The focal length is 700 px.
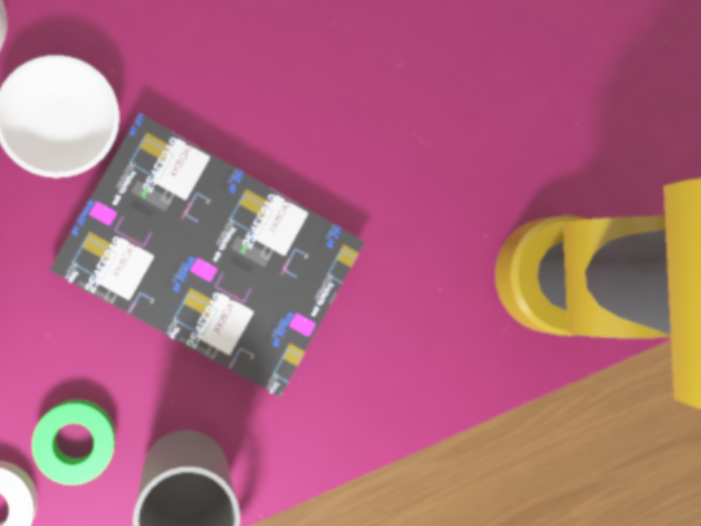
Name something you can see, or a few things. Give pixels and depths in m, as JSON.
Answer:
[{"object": "book", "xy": [208, 256], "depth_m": 0.528}, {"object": "bowl", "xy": [56, 116], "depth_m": 0.516}]

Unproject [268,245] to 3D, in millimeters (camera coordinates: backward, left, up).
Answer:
(-540, 65, 14)

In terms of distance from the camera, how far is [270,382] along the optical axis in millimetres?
539

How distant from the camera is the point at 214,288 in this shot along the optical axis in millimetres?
529

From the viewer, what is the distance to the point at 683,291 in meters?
0.267

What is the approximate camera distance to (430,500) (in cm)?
135.9

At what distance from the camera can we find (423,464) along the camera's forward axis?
1.356 meters

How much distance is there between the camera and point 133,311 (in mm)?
514

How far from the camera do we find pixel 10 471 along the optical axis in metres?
0.494

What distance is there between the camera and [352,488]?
1323mm
